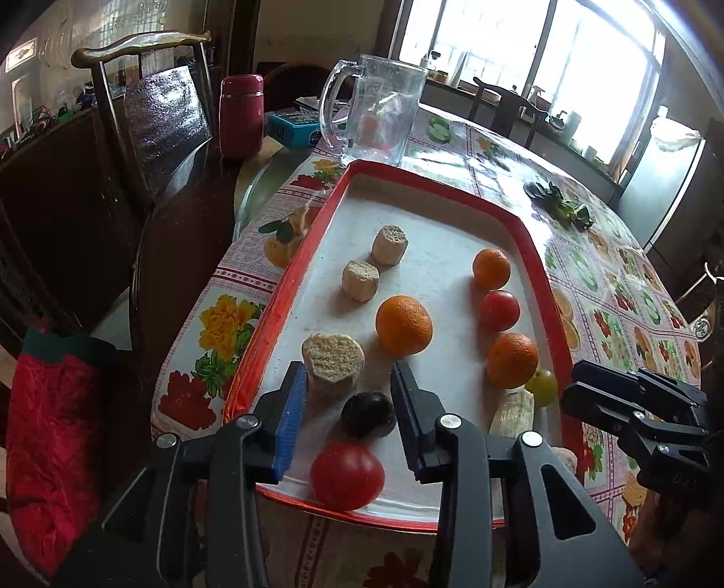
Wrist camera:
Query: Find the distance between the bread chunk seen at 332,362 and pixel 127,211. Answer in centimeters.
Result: About 61.3 cm.
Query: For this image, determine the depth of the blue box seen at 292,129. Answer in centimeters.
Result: The camera is 32.4 cm from the blue box seen at 292,129.
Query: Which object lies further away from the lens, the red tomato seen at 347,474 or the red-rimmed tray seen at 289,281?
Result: My answer is the red-rimmed tray.
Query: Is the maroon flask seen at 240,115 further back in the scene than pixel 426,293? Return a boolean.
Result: True
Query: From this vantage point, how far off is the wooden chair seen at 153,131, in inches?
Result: That's 15.6 in.
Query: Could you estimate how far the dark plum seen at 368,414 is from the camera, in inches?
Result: Roughly 4.7 in from the viewpoint.
